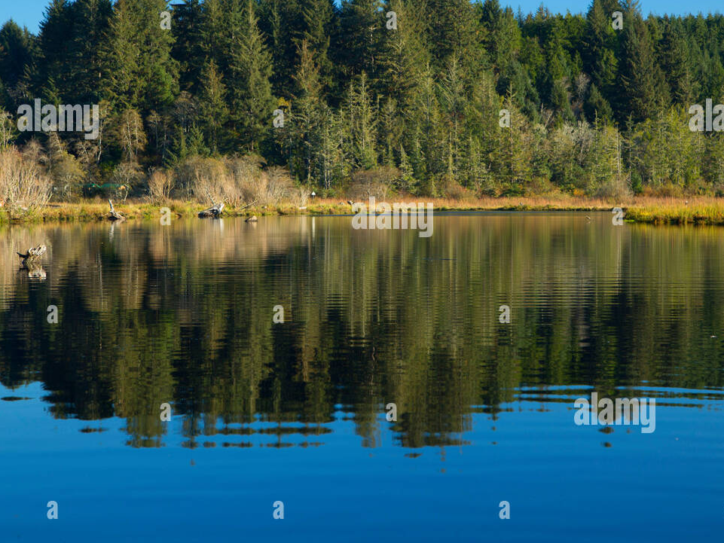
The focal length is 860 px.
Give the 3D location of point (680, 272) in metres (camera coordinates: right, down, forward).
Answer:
(10.29, 0.03, 27.41)

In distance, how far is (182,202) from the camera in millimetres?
78509

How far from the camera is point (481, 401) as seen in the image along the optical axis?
12.0 m

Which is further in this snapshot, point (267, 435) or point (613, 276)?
point (613, 276)

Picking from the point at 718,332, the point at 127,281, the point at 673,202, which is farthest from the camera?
the point at 673,202

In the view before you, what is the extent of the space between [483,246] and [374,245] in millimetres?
5215

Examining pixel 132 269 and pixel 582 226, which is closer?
pixel 132 269

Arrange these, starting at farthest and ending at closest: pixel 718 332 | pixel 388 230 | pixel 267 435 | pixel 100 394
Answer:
pixel 388 230, pixel 718 332, pixel 100 394, pixel 267 435

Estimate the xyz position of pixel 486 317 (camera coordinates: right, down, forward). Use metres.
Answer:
(2.78, 1.03, 19.14)

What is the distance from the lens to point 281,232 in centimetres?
5229

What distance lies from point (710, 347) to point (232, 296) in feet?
40.4

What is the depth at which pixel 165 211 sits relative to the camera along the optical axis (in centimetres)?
7342

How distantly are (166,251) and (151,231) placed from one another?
16940mm

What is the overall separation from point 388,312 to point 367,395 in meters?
7.73

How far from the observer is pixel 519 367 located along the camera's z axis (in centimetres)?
1414

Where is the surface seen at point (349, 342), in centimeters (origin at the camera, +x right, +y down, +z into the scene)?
(-24, 134, 1637)

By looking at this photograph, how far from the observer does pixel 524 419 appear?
11.1 m

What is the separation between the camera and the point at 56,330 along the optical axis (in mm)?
17923

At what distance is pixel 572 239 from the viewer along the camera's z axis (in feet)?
144

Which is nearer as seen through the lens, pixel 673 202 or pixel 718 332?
pixel 718 332

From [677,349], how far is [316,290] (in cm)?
1131

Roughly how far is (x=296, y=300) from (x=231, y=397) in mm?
9881

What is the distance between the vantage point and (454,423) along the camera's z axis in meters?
11.0
